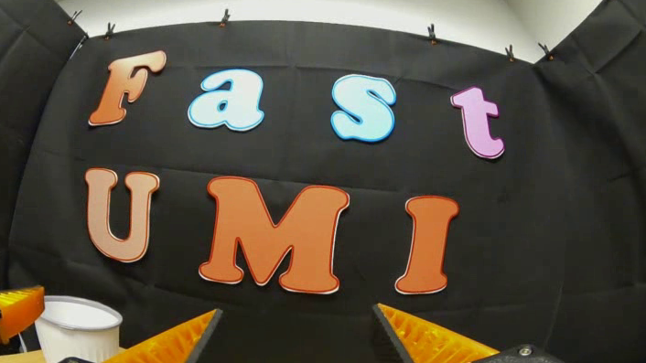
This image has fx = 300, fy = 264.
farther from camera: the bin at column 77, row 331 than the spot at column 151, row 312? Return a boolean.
False
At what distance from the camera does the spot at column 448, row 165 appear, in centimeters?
84.6 centimeters
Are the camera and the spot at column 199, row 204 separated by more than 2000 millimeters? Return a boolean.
False
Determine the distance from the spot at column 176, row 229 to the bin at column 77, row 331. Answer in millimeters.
446 millimeters
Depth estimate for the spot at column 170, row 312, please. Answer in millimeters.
692 millimeters
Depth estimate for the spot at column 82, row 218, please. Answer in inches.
29.1 inches
